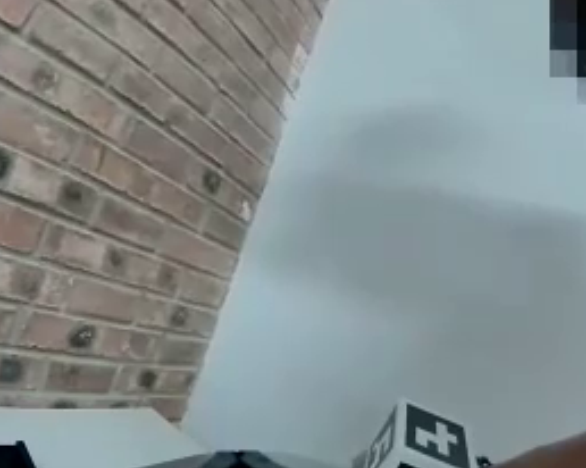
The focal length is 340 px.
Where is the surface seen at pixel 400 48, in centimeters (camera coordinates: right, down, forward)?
(22.1, -37.2, 66.5)

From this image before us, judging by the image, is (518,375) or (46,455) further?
(518,375)

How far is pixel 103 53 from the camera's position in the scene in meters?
0.384

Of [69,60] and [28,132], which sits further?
[69,60]

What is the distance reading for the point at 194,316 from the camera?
57.7 cm

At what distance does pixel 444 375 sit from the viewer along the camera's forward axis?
1.464 feet

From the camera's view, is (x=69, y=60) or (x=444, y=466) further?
(x=69, y=60)

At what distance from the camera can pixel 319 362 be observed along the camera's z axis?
20.91 inches

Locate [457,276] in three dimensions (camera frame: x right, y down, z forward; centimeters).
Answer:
(24.2, 5.6, 48.9)

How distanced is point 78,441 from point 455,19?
0.953 m

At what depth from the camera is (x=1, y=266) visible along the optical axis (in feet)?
1.005

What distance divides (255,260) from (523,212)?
0.448m

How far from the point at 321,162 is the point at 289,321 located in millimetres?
300

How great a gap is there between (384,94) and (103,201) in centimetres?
53.0

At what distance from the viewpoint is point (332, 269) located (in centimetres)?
57.6

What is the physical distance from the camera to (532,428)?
377 mm

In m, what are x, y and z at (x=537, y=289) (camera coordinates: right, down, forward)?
(0.337, 0.066, 0.432)

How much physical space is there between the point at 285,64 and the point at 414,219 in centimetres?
40.7

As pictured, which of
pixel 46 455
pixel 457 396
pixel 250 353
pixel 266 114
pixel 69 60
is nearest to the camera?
pixel 46 455

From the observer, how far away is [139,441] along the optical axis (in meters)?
0.384

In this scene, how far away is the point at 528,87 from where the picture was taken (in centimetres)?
52.5

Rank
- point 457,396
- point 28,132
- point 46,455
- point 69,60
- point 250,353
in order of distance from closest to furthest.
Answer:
point 46,455 < point 28,132 < point 69,60 < point 457,396 < point 250,353

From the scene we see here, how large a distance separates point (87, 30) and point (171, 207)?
27.4 cm
